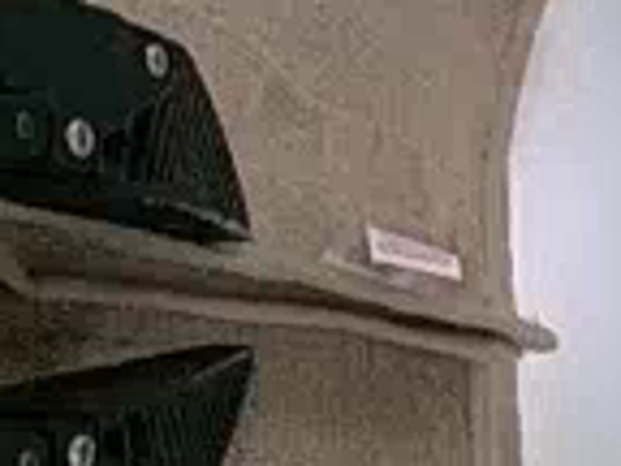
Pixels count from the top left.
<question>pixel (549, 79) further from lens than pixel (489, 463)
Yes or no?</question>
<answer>yes</answer>
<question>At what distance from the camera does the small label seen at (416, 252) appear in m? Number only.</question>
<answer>0.287</answer>
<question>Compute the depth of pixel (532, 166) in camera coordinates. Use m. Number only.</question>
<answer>0.341</answer>
